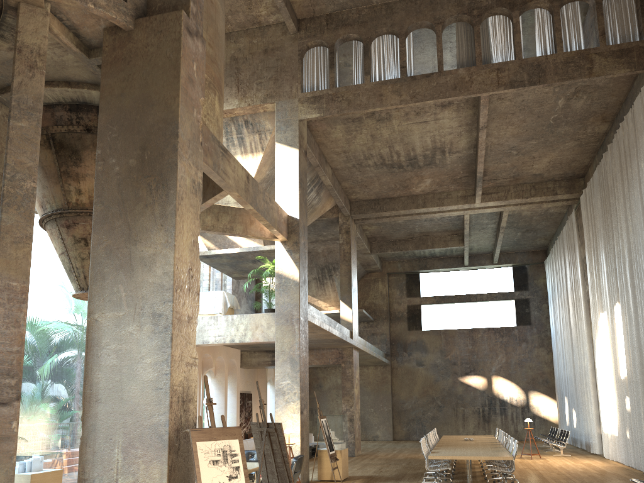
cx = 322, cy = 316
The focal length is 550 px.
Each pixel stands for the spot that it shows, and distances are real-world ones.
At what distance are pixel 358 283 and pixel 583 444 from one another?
44.8ft

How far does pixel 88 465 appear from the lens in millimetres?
6011

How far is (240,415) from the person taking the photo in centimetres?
2081

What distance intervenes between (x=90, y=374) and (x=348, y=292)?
48.0 feet

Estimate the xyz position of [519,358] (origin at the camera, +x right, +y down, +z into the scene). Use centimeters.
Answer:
(982, 208, 2744)

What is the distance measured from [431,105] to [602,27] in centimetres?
404

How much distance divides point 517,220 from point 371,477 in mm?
14153

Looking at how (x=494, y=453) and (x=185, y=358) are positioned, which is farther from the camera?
(x=494, y=453)

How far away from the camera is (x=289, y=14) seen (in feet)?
44.1

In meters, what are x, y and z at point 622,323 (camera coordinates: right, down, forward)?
(7.94, 0.19, 14.61)

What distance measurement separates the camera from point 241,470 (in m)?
6.06

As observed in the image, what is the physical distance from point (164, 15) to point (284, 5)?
753 cm

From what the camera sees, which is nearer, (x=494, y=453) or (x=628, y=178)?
(x=494, y=453)

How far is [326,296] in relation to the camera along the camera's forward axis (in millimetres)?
27044

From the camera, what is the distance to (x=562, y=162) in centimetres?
1766

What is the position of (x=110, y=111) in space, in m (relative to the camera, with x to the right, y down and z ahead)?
(-2.56, -2.48, 6.68)

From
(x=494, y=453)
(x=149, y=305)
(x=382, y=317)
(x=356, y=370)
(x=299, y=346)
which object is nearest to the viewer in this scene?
(x=149, y=305)

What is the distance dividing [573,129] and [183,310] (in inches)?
538

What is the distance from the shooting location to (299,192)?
13.4 m

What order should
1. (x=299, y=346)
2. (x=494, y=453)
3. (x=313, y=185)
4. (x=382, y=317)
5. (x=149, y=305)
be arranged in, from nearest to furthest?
(x=149, y=305) < (x=494, y=453) < (x=299, y=346) < (x=313, y=185) < (x=382, y=317)

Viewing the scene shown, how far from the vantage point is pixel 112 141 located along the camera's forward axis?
6.60 m

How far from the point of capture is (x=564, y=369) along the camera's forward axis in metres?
23.4

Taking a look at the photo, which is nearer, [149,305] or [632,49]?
[149,305]
